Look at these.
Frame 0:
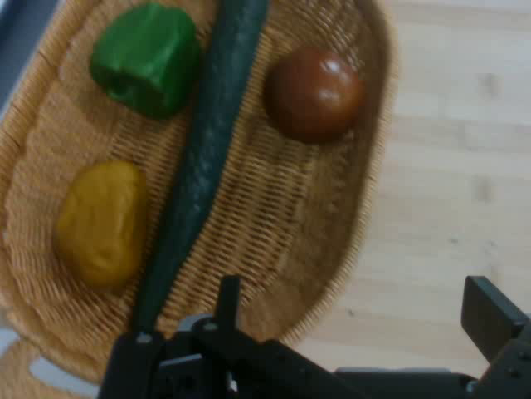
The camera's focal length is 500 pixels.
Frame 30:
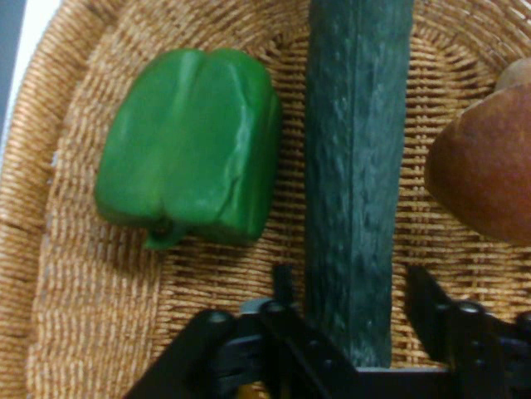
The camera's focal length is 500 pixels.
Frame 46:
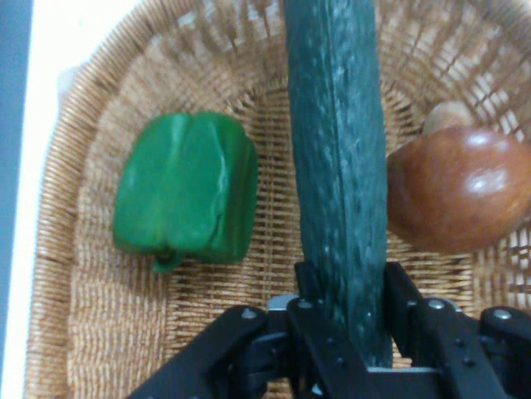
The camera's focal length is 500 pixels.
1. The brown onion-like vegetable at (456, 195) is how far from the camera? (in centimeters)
22.6 cm
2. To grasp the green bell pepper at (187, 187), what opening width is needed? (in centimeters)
7.6 cm
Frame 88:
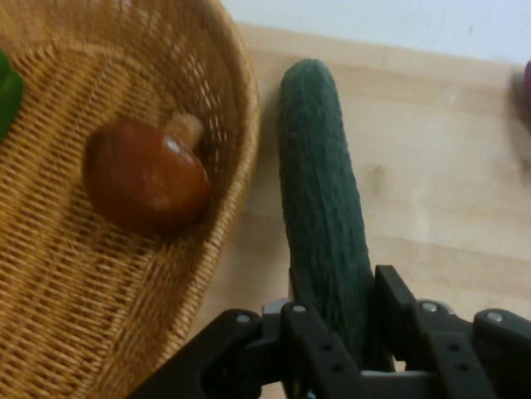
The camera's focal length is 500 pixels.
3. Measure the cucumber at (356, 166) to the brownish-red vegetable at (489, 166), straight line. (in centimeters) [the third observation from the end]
4.7 cm
